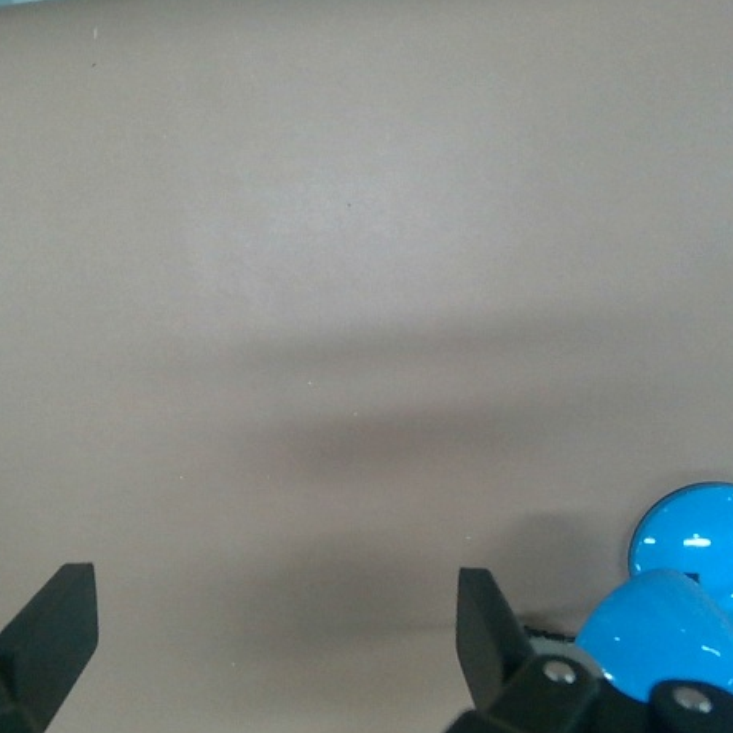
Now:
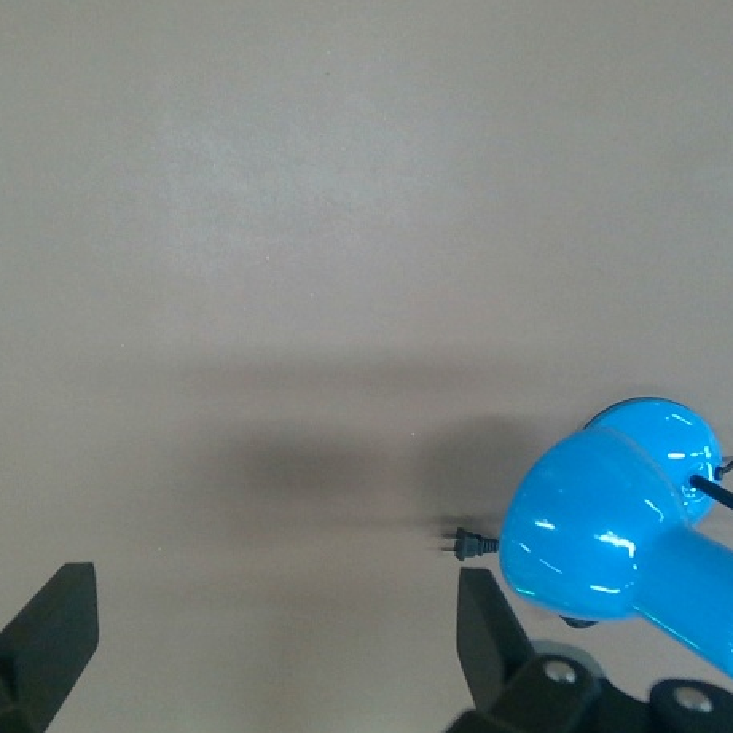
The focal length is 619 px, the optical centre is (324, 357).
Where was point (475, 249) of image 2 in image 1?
[511, 354]
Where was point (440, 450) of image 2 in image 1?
[496, 551]
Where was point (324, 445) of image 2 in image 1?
[381, 555]
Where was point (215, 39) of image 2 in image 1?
[239, 185]
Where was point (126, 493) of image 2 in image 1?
[196, 613]
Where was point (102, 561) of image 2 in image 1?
[180, 678]
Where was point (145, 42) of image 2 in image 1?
[175, 196]
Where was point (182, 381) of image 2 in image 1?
[239, 505]
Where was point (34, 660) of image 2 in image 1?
on the gripper
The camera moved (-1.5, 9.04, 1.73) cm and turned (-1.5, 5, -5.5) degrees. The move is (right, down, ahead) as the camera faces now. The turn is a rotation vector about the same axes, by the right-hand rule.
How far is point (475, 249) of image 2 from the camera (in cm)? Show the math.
Match in image 1: (511, 354)
Lens distortion: small
Corrected for the turn = (511, 354) rotated by (1.5, -5, 5.5) degrees = (454, 353)
Disparity in y = 353 - 249 = 104 px
Pixels from centre = 353 - 357 = -4 px
Depth = (focal length · move down - pixels from centre · move ahead) / disparity = (619 · 9.04 - (-4) · 1.73) / 104 = (5595.76 - (-6.92)) / 104 = 5602.68 / 104 = 53.9 cm
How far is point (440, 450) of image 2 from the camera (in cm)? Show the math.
Match in image 1: (496, 551)
Lens distortion: small
Corrected for the turn = (496, 551) rotated by (1.5, -5, 5.5) degrees = (420, 543)
Disparity in y = 543 - 450 = 93 px
Pixels from centre = 543 - 357 = 186 px
Depth = (focal length · move down - pixels from centre · move ahead) / disparity = (619 · 9.04 - 186 · 1.73) / 93 = (5595.76 - 321.78) / 93 = 5273.98 / 93 = 56.7 cm
